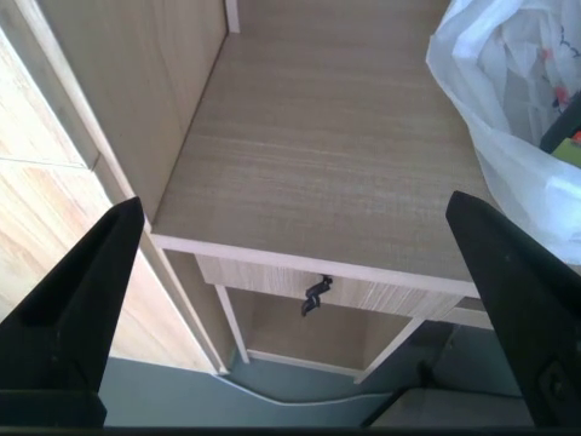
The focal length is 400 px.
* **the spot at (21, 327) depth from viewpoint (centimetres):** 7.3
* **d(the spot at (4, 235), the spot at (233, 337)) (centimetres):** 58.4
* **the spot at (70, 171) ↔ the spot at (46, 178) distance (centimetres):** 3.0
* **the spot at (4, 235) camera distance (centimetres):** 37.5
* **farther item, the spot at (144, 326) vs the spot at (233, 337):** spot at (233, 337)
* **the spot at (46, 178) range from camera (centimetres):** 28.2
